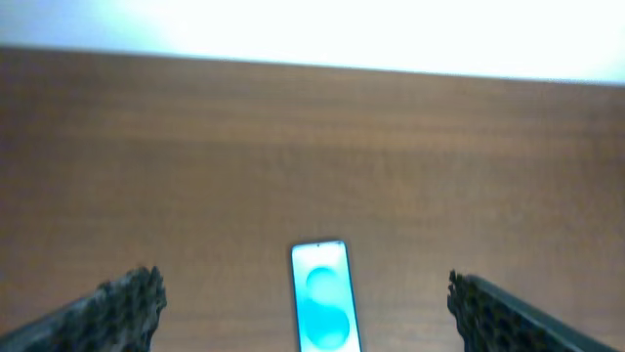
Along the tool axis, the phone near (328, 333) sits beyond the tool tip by 19 cm.
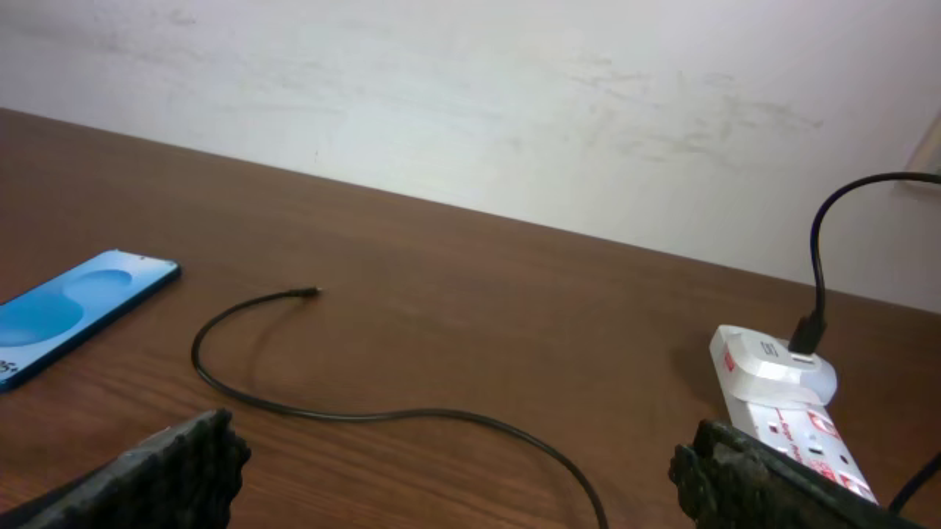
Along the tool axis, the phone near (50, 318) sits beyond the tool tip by 22 cm.
